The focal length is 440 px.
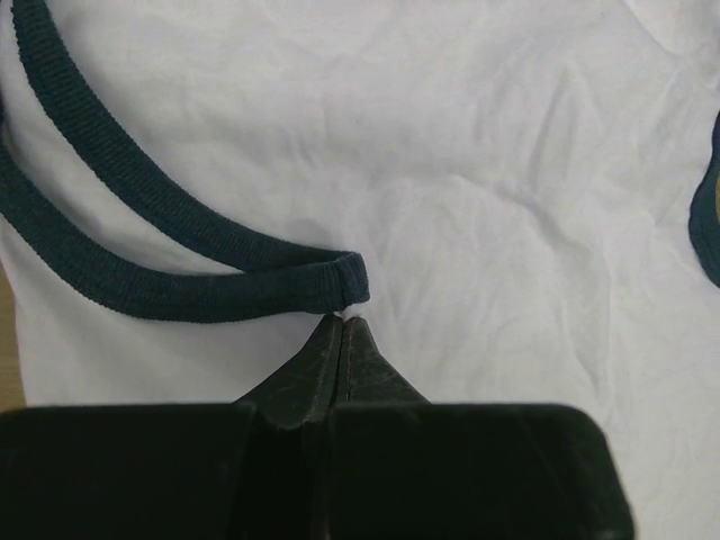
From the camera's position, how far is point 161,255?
0.149 meters

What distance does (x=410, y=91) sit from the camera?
6.50 inches

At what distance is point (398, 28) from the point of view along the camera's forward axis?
6.28 inches

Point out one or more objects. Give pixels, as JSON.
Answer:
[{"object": "navy armhole band", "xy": [169, 296]}]

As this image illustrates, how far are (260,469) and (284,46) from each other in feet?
0.472

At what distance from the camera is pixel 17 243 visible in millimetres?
136

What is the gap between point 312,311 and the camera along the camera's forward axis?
16.4cm

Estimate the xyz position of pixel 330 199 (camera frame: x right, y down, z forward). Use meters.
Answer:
(-0.012, -0.028, 0.163)

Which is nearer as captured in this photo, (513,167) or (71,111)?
(71,111)

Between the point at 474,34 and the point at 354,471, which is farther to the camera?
the point at 474,34

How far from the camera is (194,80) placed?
5.57 inches

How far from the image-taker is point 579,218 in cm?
20.2

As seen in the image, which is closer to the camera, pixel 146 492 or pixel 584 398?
pixel 146 492

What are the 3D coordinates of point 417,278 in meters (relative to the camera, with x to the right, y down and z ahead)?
(0.022, 0.001, 0.180)

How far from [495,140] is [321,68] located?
0.076 meters

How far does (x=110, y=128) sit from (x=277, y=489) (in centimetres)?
12.9

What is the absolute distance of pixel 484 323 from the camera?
0.640ft

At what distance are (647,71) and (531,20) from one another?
67 millimetres
